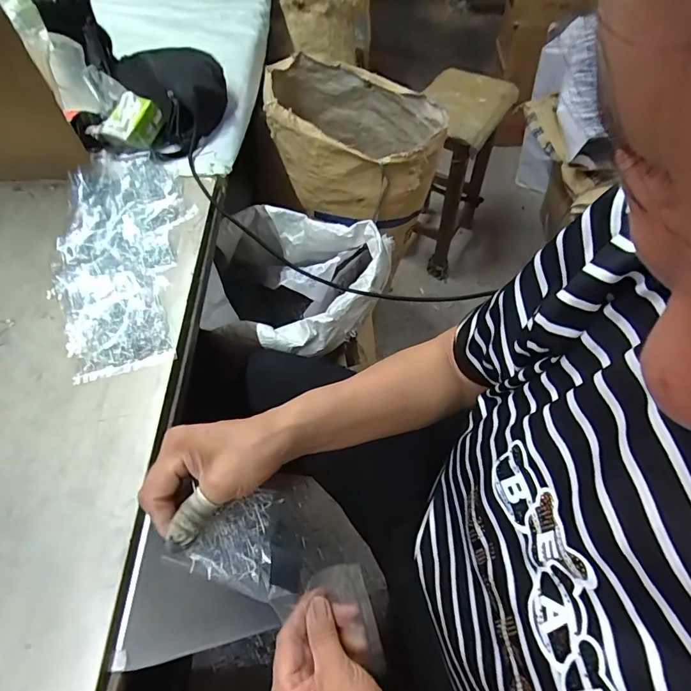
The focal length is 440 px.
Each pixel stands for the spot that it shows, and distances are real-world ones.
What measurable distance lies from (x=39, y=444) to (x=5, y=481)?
0.038m

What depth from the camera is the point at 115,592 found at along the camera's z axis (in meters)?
0.333

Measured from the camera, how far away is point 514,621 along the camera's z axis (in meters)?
0.269

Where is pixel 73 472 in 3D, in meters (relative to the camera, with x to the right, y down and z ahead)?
(-0.236, 0.110, 0.383)

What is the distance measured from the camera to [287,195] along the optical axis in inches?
36.44

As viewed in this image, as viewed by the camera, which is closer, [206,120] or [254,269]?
[206,120]

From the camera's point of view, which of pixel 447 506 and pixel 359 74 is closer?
pixel 447 506

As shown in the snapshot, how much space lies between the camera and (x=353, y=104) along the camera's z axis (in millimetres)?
1069

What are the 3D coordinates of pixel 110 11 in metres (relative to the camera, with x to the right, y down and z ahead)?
(-0.566, -0.802, 1.064)

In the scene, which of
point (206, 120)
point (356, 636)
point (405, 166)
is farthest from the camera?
point (405, 166)

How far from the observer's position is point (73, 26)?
0.799 m

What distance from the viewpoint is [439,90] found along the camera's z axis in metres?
1.340

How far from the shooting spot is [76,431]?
0.404 meters

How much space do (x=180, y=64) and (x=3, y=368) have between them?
53.5 centimetres

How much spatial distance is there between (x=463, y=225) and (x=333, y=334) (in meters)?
1.298

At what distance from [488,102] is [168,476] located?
4.435ft

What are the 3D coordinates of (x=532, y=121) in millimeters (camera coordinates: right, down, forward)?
(596, -716, 1410)

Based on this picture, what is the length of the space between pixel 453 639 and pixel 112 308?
44.3 cm

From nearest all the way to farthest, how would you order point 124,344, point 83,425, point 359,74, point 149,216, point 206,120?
point 83,425
point 124,344
point 149,216
point 206,120
point 359,74

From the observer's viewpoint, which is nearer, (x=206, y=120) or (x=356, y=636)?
(x=356, y=636)

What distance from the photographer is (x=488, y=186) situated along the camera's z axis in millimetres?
2183

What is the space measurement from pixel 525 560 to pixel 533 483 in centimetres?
4.8

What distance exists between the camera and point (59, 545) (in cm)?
35.2
